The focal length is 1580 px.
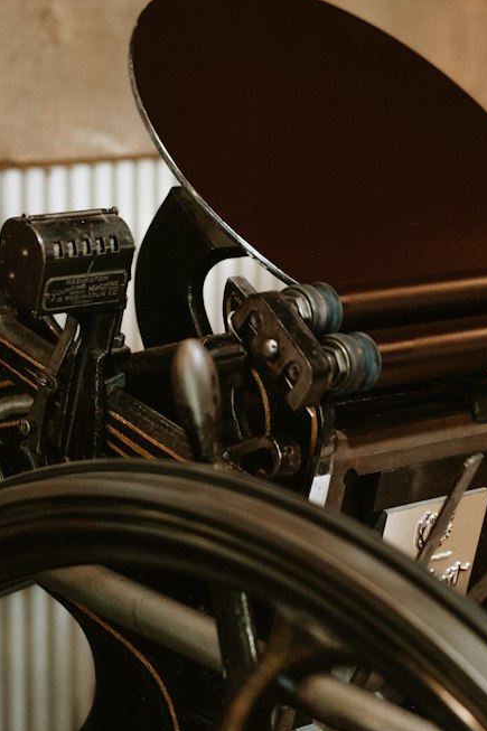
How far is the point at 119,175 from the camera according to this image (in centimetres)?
233

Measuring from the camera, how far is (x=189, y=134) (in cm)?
151

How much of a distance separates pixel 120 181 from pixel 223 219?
922mm

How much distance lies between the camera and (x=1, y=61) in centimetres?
219

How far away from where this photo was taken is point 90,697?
241 centimetres

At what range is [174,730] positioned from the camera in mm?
1484

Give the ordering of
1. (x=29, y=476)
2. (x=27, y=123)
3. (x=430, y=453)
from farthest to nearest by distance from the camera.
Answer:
(x=27, y=123), (x=430, y=453), (x=29, y=476)

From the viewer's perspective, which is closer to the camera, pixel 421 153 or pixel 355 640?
pixel 355 640

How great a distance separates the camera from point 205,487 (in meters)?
1.06

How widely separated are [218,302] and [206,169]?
3.03ft

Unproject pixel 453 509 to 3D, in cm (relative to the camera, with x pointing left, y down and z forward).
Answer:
(-19, 13, 146)

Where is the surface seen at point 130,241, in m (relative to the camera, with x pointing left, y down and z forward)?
(0.11, -0.12, 1.49)

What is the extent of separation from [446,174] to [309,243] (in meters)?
0.28

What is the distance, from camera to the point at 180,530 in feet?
3.46

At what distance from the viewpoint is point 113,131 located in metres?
2.32

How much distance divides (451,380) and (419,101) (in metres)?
0.41

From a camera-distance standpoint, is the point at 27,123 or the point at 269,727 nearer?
the point at 269,727

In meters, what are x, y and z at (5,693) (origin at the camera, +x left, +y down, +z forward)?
(0.34, 0.47, 2.32)

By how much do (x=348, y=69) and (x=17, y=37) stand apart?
64cm

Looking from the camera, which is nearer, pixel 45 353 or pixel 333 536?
pixel 333 536

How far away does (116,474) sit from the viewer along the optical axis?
1.11 metres

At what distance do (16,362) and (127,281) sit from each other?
0.14 metres

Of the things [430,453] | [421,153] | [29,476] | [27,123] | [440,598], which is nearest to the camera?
[440,598]
